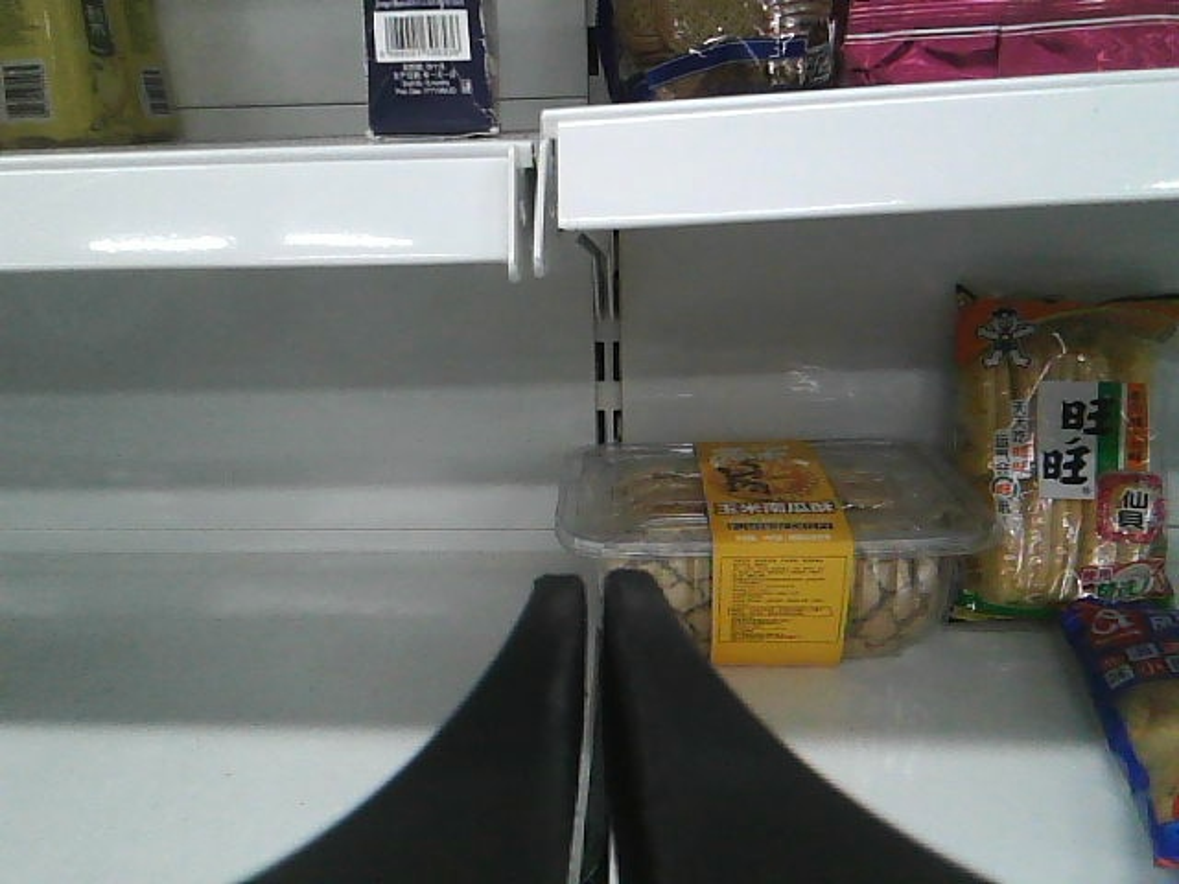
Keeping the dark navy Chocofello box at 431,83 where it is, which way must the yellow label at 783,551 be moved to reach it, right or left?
Left.
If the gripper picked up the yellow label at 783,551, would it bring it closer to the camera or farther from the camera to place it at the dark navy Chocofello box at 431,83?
Closer.
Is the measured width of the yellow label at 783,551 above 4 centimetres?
Yes.
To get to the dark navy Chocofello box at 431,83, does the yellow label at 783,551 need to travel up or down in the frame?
Up.
